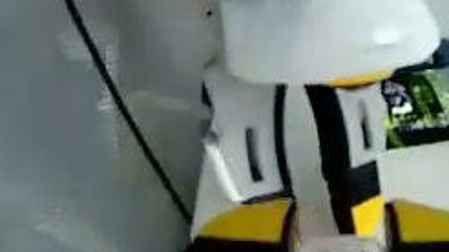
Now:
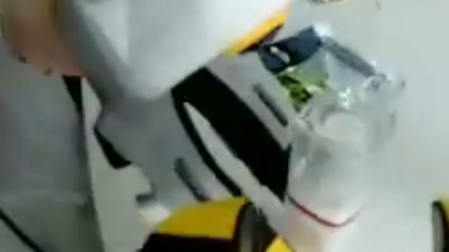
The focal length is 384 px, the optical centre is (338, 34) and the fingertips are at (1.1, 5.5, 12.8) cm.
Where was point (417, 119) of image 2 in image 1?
out of view
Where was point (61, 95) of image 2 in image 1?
[206, 24]
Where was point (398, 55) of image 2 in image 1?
out of view
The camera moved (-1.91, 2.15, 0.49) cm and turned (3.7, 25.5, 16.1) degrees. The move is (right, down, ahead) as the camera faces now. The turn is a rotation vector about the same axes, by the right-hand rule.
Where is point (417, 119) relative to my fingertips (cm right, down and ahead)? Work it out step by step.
Match in image 1: out of view, so can't triangulate
Depth by eye ~ 30.3 cm
Right of the camera ~ 6.4 cm
Down from the camera ~ 6.9 cm
Offset = (right, down, depth) - fingertips = (6.4, 6.9, 30.3) - (1.1, 5.5, 12.8) = (5.3, 1.4, 17.5) cm
Is that point where the fingertips would close? no
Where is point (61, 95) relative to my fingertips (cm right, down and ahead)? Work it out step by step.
Match in image 1: (206, 24)
Lens distortion: too large to triangulate
Depth by eye ~ 22.9 cm
Right of the camera ~ -20.8 cm
Down from the camera ~ 4.6 cm
Offset = (right, down, depth) - fingertips = (-20.8, 4.6, 22.9) - (1.1, 5.5, 12.8) = (-21.9, -0.9, 10.1) cm
Is that point where the fingertips would close? no
